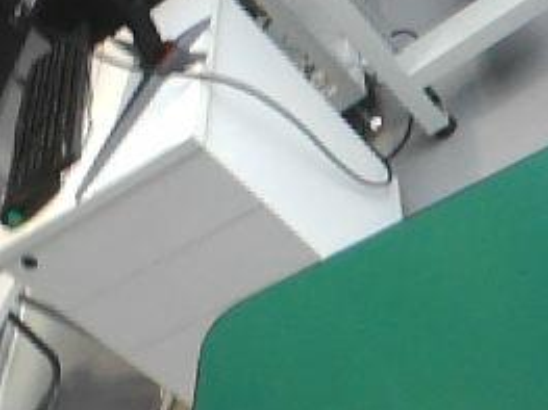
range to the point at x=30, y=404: 7.6 feet.
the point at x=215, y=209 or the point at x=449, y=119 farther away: The point at x=449, y=119.
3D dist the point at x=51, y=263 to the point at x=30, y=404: 3.3 feet.
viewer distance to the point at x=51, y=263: 4.6 feet.
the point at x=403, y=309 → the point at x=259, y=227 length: 2.5 feet.
